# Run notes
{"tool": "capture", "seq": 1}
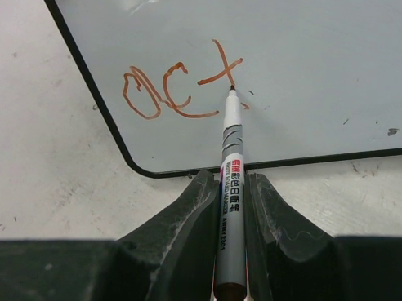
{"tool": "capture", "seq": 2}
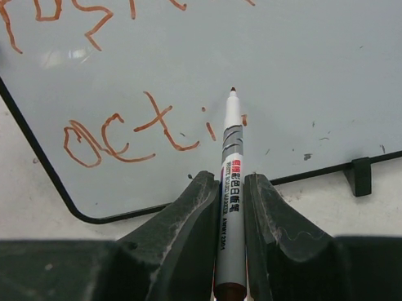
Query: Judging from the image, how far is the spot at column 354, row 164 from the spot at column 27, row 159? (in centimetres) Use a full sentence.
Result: The spot at column 27, row 159 lies at a distance from the spot at column 354, row 164 of about 30.0 cm.
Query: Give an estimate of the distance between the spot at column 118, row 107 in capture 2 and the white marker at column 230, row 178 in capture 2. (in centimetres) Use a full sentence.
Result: From the spot at column 118, row 107 in capture 2 to the white marker at column 230, row 178 in capture 2 it is 11.9 cm.
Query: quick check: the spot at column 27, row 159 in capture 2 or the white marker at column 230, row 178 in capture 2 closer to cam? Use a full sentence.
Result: Between the white marker at column 230, row 178 in capture 2 and the spot at column 27, row 159 in capture 2, the nearer to the camera turns out to be the white marker at column 230, row 178 in capture 2.
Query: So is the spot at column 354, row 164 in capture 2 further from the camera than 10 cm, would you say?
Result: Yep.
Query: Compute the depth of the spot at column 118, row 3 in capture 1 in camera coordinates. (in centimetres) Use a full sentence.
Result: The depth of the spot at column 118, row 3 in capture 1 is 19.4 cm.
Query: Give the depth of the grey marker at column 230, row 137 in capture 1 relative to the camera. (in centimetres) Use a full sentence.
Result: Along the camera's viewing axis, the grey marker at column 230, row 137 in capture 1 is 17.5 cm out.
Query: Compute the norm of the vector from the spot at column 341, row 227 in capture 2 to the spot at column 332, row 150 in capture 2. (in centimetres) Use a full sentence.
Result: The vector from the spot at column 341, row 227 in capture 2 to the spot at column 332, row 150 in capture 2 has a length of 6.2 cm.
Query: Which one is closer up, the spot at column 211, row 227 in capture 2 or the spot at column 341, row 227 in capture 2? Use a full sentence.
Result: Looking at the spot at column 211, row 227 in capture 2 and the spot at column 341, row 227 in capture 2, what sits nearer the lens is the spot at column 211, row 227 in capture 2.
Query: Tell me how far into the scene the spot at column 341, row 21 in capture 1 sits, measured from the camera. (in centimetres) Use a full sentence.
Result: The spot at column 341, row 21 in capture 1 appears at a camera distance of 17.5 cm.
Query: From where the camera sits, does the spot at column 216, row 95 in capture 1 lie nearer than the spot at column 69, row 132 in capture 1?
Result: Yep.
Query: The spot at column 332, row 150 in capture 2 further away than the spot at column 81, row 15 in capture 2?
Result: Yep.
